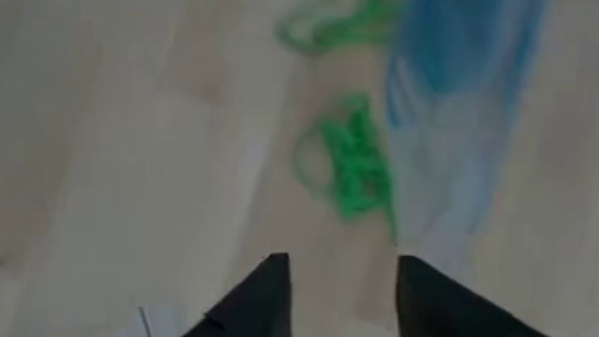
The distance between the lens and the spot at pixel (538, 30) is 33.7 cm.
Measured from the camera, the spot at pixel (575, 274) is 31.8 cm away.
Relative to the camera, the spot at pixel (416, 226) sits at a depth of 32.3 cm.
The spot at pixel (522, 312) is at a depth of 31.6 cm.
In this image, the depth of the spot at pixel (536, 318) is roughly 31.5 cm.
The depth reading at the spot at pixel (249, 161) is 32.9 cm.
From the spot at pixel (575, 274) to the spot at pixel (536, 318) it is 3.9 cm.
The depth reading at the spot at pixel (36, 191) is 32.8 cm.
